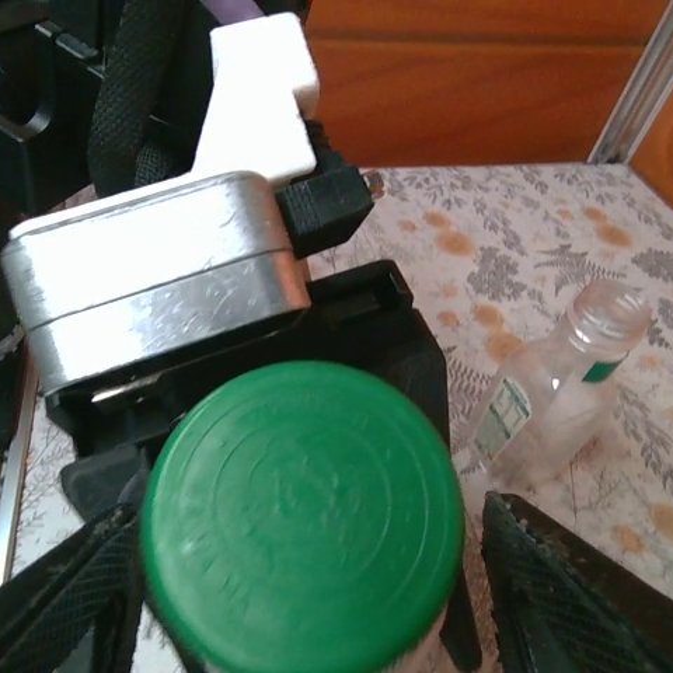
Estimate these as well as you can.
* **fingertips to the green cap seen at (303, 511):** 3.0 centimetres
